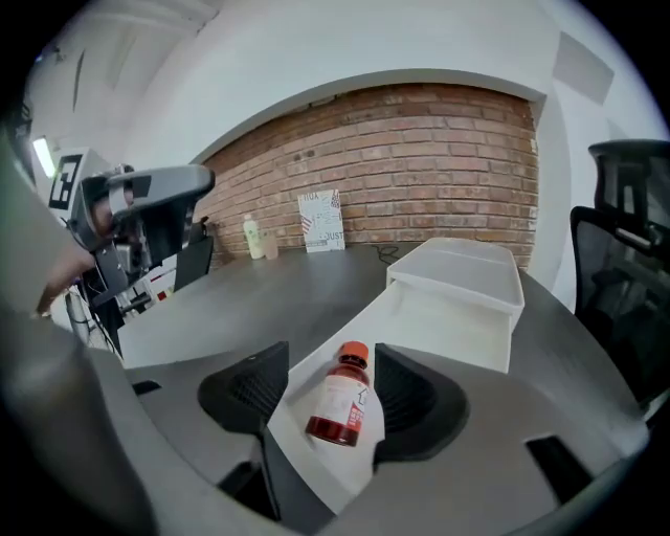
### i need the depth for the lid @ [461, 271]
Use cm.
I'd say 20.1 cm.

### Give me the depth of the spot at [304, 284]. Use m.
It's about 0.446 m away.

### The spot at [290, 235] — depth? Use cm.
The camera is 84.9 cm from the spot at [290, 235].

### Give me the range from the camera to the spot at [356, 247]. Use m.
Somewhere near 0.688 m.

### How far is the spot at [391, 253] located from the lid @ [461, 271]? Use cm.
~36.7 cm

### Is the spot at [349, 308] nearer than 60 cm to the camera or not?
Yes

